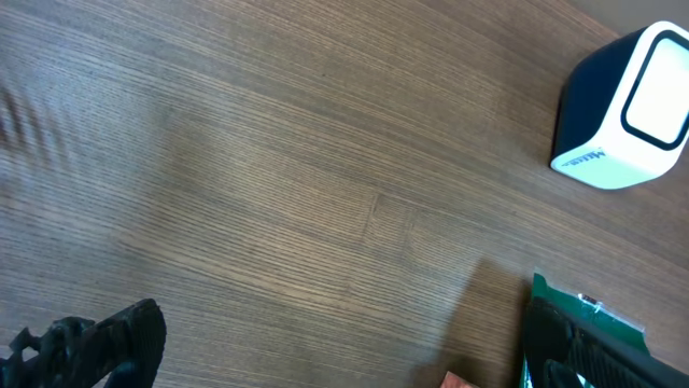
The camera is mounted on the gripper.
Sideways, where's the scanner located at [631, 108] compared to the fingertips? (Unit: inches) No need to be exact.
9 inches right.
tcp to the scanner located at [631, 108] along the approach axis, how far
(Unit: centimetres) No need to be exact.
21 centimetres.
